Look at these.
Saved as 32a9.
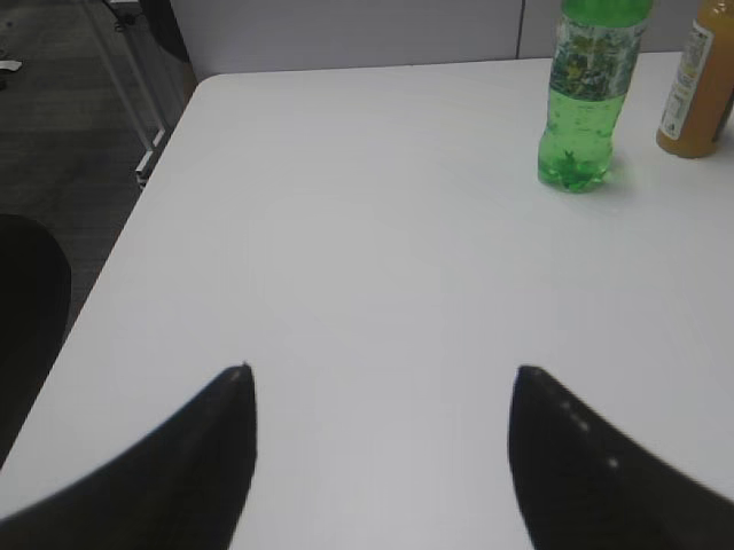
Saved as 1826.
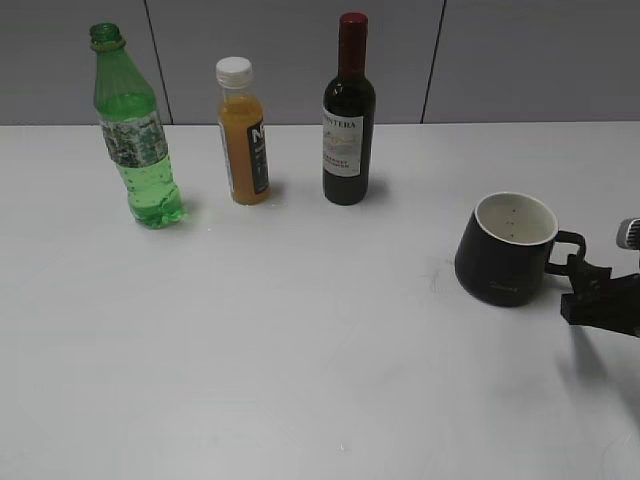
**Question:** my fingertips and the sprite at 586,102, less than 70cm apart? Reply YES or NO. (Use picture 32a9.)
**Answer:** YES.

